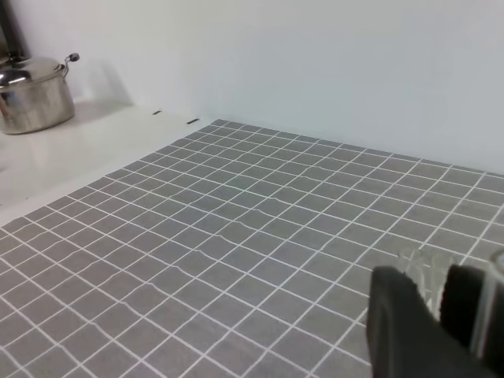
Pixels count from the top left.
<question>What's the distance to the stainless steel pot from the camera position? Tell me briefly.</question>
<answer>The depth is 1.152 metres.</answer>
